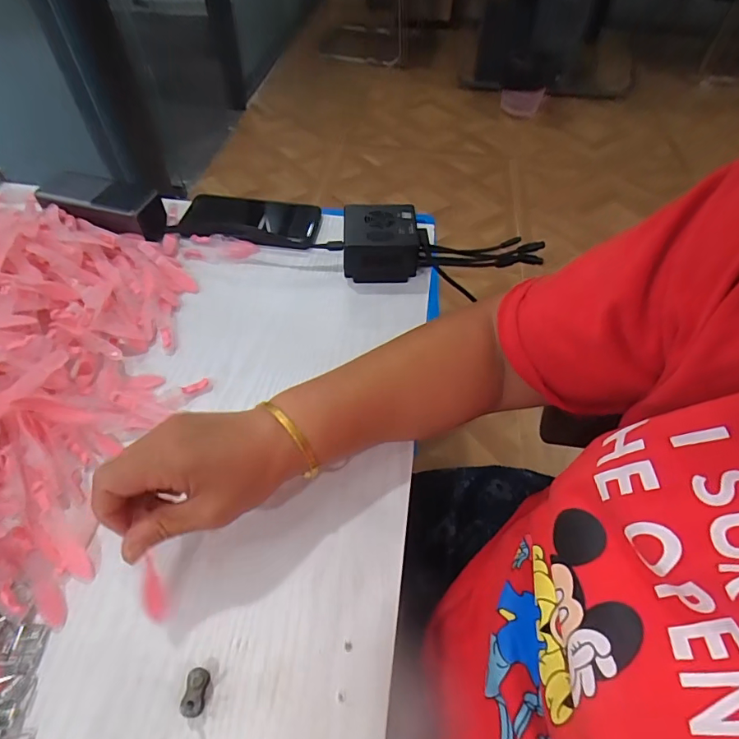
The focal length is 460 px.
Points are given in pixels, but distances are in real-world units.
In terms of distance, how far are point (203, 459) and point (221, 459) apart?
1.1 cm

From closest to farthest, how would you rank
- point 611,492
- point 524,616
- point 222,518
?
point 611,492 → point 222,518 → point 524,616

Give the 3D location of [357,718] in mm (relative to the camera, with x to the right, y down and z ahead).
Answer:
(-7, 204, 268)

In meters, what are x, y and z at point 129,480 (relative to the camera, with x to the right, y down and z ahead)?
(-0.134, 0.062, 0.255)

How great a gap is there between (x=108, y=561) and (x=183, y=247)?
34.5 cm

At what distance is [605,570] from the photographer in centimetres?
25.2

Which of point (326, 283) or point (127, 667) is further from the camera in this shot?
point (326, 283)

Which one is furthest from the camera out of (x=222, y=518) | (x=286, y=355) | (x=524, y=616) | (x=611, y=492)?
(x=286, y=355)

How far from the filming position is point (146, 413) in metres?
0.382

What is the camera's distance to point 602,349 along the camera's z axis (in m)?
0.283

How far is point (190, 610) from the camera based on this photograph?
0.300m

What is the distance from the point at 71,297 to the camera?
1.462 ft

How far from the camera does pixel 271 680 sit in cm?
27.9

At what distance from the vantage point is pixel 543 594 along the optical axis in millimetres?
320

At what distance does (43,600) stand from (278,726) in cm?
17.4

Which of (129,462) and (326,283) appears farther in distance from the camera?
(326,283)

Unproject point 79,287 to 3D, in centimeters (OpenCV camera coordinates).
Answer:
(-28.5, -8.1, 44.9)

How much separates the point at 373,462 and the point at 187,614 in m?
0.165

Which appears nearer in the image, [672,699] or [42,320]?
[672,699]

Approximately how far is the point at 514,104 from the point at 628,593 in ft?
8.245

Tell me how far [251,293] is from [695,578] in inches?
16.90

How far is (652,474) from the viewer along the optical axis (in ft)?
0.777

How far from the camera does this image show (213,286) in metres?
0.492
